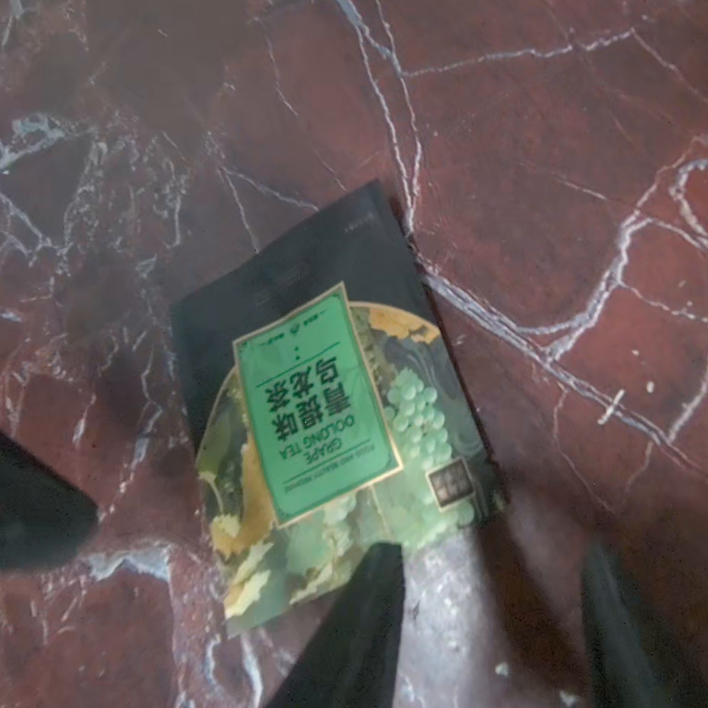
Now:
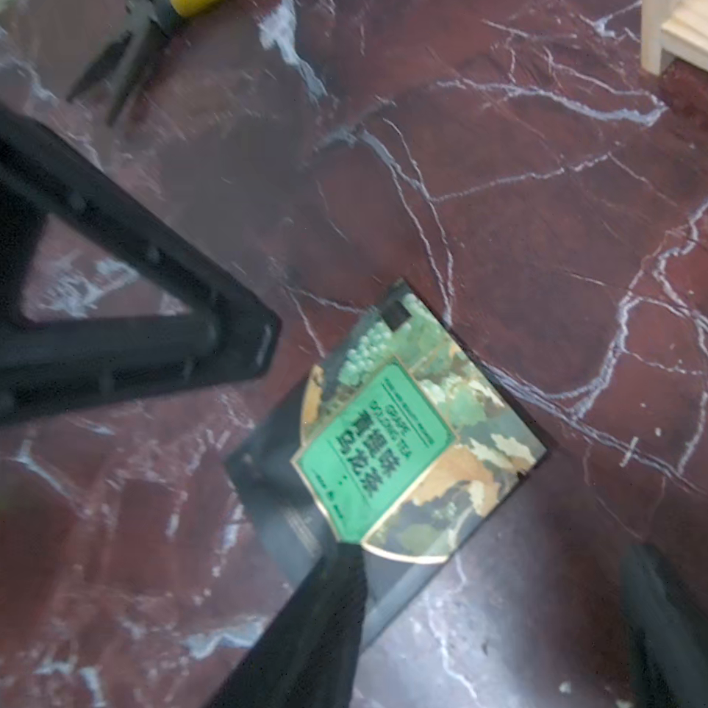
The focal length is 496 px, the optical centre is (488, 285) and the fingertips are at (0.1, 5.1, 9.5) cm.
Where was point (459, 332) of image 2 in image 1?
[419, 242]
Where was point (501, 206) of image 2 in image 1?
[488, 88]
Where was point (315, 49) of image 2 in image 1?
out of view
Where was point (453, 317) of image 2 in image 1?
[415, 222]
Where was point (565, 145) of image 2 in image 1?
[577, 15]
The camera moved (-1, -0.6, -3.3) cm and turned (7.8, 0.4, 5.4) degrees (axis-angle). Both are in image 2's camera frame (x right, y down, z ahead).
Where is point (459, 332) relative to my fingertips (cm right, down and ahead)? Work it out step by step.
In image 1: (419, 242)
Lens distortion: small
With the camera's turn undone = (419, 242) rotated by (-7.8, -0.4, -5.4) degrees = (415, 316)
Parallax in x = 415 − 459 = -44 px
Pixels from centre = 415 − 488 = -73 px
Depth = (focal length × move right − pixels from centre × move ahead) ÷ parallax = (496 × (-1) − (-73) × (-3.3)) ÷ (-44) = (-496 − 240.9) ÷ (-44) = -736.9 ÷ (-44) = 16.7 cm
Right of the camera = (x − centre x) × depth ÷ focal length = (459 − 488) × 16.7 ÷ 496 = -1.0 cm
Down from the camera = (y − centre y) × depth ÷ focal length = (332 − 285) × 16.7 ÷ 496 = 1.6 cm
Offset = (right, down, depth) − fingertips = (-1.0, 1.6, 16.7) − (0.1, 5.1, 9.5) = (-1.1, -3.5, 7.2) cm
Between the fingers? no
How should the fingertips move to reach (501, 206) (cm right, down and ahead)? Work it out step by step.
In image 1: (488, 88)
Lens distortion: small, but non-square pixels can throw off triangulation
Depth by eye ≈ 18.5 cm
Right of the camera ≈ 0.5 cm
Down from the camera ≈ -2.7 cm
Offset = (right, down, depth) − fingertips = (0.5, -2.7, 18.5) − (0.1, 5.1, 9.5) = (0.4, -7.8, 9.0) cm
Between the fingers? no
